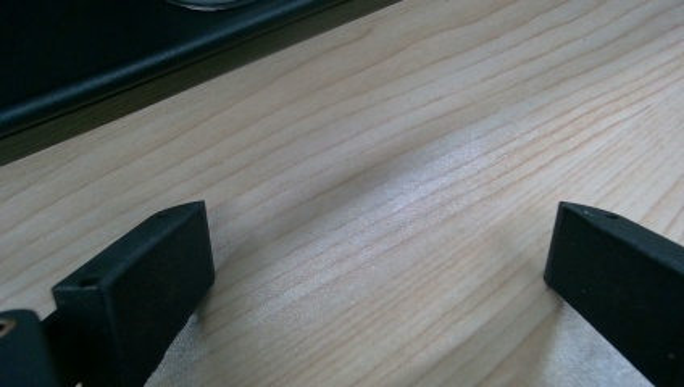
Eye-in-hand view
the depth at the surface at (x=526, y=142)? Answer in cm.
9.7 centimeters
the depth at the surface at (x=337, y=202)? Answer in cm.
8.9 centimeters
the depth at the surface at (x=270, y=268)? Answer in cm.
8.3 centimeters
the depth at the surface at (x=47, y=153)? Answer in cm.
9.5 centimeters
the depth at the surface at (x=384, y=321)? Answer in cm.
7.8 centimeters
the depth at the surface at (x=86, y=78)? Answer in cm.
8.8 centimeters
